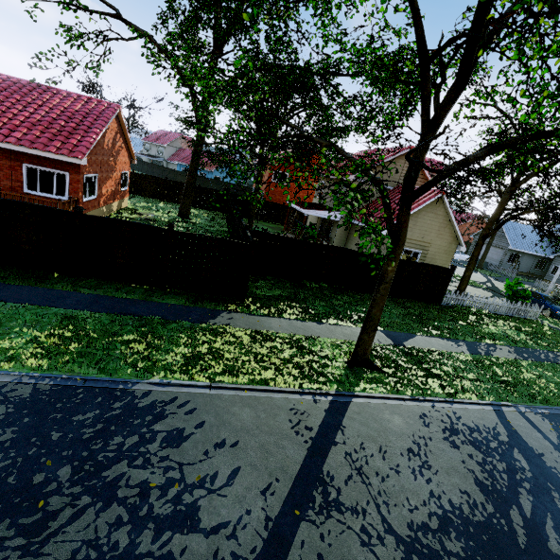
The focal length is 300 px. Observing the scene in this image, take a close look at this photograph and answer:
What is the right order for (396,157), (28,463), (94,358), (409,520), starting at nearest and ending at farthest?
(28,463) → (409,520) → (94,358) → (396,157)

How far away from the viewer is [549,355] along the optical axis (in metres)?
15.1

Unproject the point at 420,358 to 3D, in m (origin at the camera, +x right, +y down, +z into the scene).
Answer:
(5.23, 2.91, 11.48)

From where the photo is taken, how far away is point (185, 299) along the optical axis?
1146cm

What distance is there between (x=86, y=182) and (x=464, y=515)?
1998cm

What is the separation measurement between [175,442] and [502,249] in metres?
49.2

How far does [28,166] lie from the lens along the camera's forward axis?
14557mm

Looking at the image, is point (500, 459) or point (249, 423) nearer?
point (249, 423)

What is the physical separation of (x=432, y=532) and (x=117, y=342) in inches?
318

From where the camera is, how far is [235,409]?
7.07m

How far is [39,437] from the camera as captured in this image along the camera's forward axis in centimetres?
530

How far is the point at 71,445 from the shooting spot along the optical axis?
5.32 metres

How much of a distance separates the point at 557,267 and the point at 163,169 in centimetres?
6267

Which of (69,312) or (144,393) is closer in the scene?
(144,393)

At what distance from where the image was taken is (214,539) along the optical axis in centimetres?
453

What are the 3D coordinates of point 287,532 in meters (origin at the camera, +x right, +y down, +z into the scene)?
(0.11, 4.00, 4.88)

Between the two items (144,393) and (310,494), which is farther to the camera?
(144,393)

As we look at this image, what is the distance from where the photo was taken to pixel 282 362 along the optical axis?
9.19 meters

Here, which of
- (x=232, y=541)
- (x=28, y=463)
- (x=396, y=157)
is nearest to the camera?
(x=232, y=541)

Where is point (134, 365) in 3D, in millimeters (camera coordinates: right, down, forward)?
(-3646, 2142, 7542)

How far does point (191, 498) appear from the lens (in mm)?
4986

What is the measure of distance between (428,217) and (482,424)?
15.1 meters

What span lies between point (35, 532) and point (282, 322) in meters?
8.46
